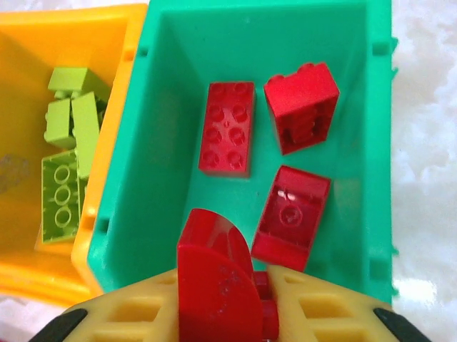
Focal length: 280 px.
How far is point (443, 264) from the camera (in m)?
0.158
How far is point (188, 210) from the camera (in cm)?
19.7
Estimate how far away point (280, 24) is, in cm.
14.3
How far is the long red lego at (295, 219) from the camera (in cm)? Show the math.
True size ≈ 3.1 cm
Opposite edges: (264, 209), (318, 227)
Size in pixels = √((318 - 264)² + (227 - 209)²) = 57 px
Depth = focal length · true size / size in pixels = 280 · 3.1 / 57 = 15.2 cm
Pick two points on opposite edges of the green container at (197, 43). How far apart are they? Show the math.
True size ≈ 11.9 cm
Opposite edges: (115, 147), (389, 151)
Size in pixels = √((389 - 115)² + (151 - 147)²) = 274 px
